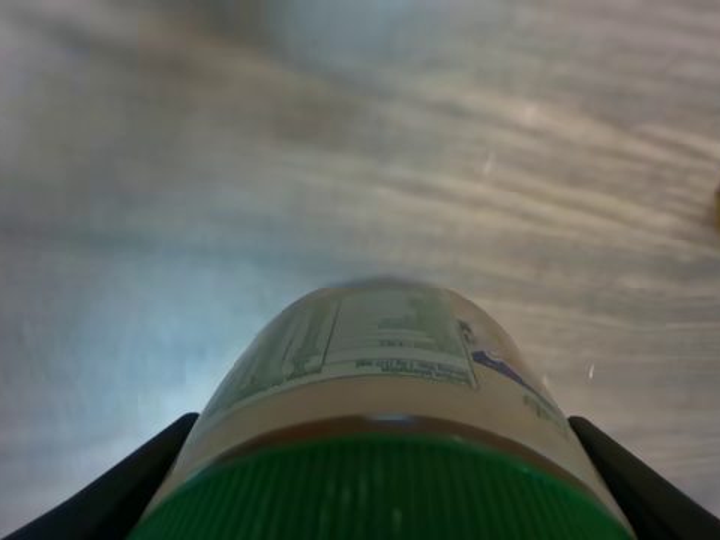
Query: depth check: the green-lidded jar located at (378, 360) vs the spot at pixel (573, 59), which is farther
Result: the spot at pixel (573, 59)
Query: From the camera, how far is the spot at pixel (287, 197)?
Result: approximately 178 mm
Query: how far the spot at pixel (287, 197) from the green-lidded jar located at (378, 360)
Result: approximately 117 mm
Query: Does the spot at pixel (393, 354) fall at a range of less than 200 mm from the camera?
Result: yes
